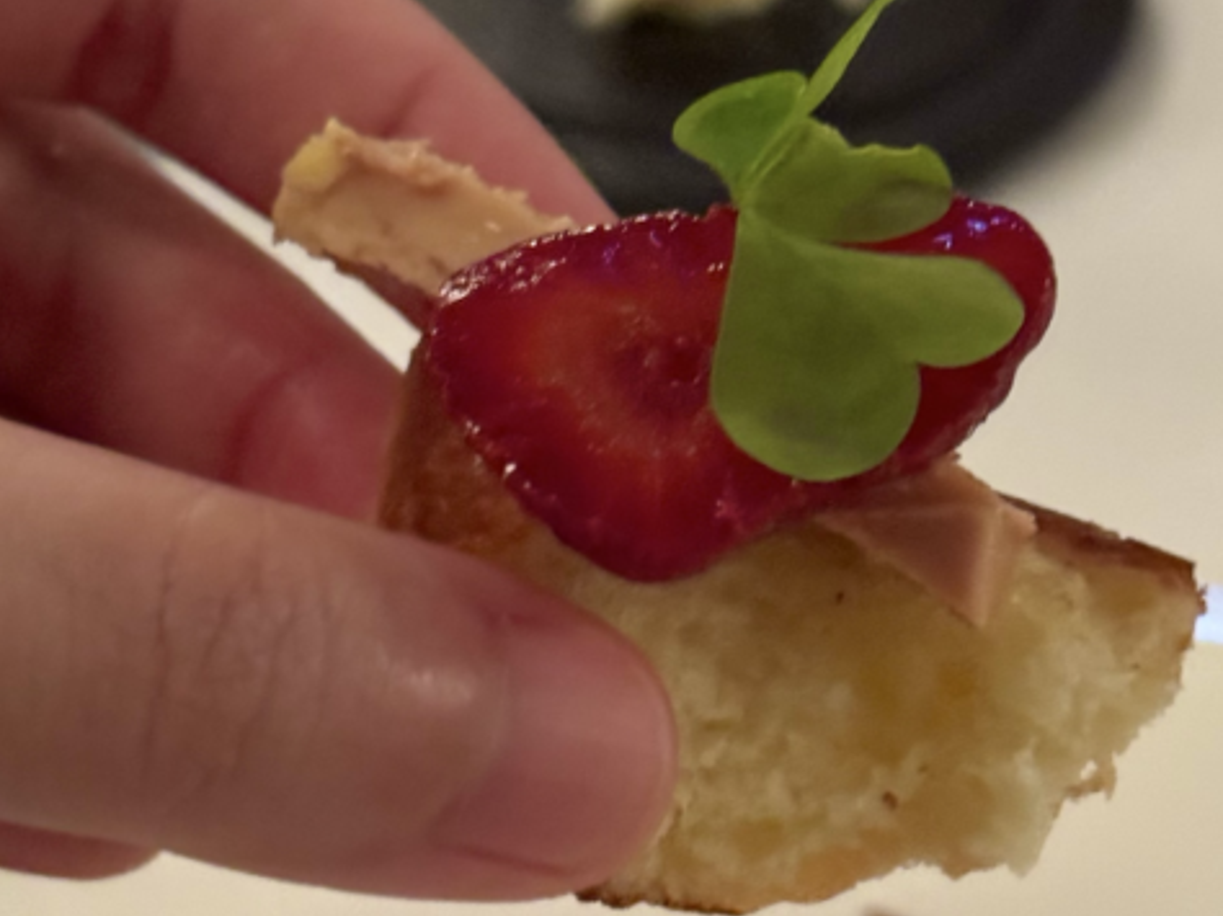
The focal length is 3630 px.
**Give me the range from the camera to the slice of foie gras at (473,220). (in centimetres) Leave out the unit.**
22.5

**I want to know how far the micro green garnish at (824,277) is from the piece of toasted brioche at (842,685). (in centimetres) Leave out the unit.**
3.3

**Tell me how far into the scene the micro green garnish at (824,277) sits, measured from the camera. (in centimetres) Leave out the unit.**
20.1

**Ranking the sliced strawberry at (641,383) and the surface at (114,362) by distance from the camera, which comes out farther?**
surface at (114,362)

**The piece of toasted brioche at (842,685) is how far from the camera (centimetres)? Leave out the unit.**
22.4

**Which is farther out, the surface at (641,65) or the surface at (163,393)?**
surface at (641,65)

